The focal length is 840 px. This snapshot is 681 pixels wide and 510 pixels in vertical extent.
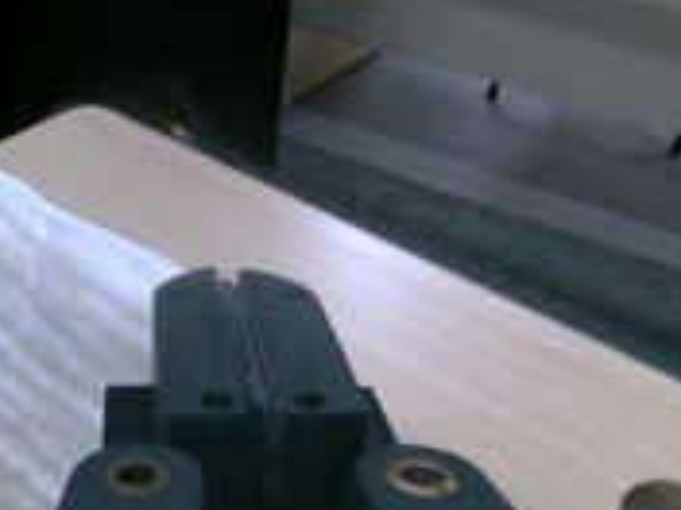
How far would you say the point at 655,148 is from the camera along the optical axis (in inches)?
76.45

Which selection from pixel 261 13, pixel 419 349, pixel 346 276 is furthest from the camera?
pixel 261 13

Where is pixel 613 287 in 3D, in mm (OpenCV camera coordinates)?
(452, 59, 1579)

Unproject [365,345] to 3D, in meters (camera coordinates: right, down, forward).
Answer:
(0.012, 0.052, 0.488)

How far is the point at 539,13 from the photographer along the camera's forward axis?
1572 millimetres

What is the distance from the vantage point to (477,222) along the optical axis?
1.727 m

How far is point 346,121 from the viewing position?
2043 mm

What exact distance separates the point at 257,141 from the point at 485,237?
0.491 m

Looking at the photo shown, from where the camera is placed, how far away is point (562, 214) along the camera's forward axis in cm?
175.4

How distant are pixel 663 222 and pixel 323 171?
2.142 feet

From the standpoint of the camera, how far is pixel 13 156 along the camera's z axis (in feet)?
2.148

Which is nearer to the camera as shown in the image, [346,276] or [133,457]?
[133,457]

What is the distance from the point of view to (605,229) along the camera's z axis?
67.58 inches

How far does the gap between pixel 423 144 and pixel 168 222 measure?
142.2 cm

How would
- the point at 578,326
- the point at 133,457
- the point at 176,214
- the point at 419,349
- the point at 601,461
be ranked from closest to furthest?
1. the point at 133,457
2. the point at 601,461
3. the point at 419,349
4. the point at 176,214
5. the point at 578,326

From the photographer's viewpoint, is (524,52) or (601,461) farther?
(524,52)

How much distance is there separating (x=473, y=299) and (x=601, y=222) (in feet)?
4.178

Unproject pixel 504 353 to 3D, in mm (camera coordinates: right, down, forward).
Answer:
(86, 55, 488)

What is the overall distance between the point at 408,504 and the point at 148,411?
0.031 m

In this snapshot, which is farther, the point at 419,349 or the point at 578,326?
the point at 578,326

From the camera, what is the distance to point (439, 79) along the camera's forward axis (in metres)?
2.222

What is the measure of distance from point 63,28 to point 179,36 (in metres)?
0.192

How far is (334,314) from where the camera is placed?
0.510 m
